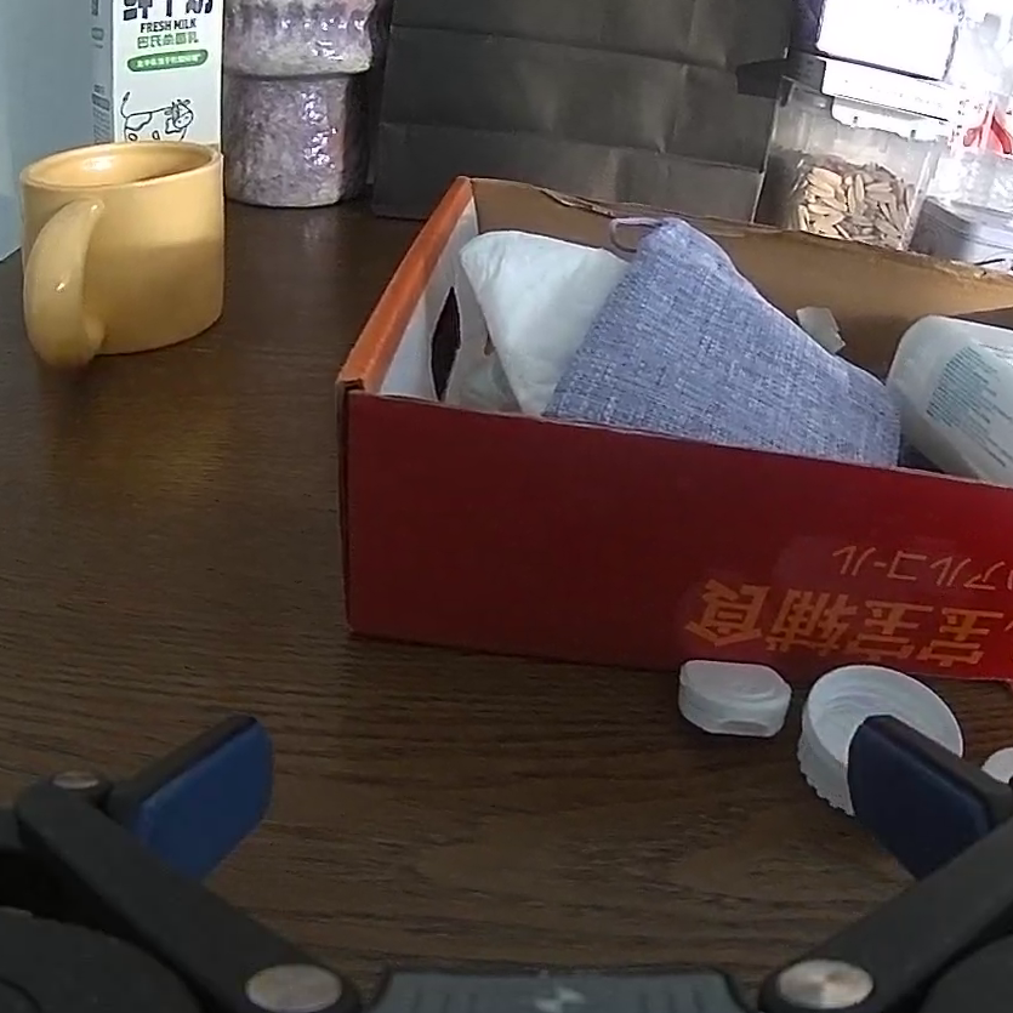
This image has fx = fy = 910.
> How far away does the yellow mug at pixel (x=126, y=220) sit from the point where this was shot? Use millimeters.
324 mm
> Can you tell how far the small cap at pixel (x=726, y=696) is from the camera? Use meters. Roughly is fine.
0.21 m
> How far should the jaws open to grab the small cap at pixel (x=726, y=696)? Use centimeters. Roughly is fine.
3 cm
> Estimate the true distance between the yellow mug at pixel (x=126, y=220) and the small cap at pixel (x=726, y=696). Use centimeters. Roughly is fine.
29 cm
